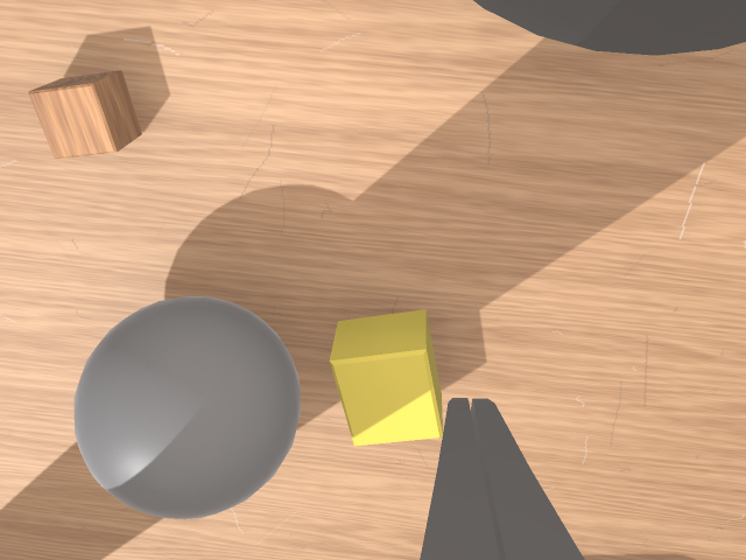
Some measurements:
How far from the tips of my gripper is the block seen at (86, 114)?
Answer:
approx. 126 millimeters
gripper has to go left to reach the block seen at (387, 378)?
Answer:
yes
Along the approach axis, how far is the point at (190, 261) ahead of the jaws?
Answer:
approx. 93 millimeters
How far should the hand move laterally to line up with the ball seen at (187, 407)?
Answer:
left by 65 millimeters
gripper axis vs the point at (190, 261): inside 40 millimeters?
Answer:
no
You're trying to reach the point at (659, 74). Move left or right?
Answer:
right
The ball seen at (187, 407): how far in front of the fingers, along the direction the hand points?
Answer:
approx. 34 millimeters
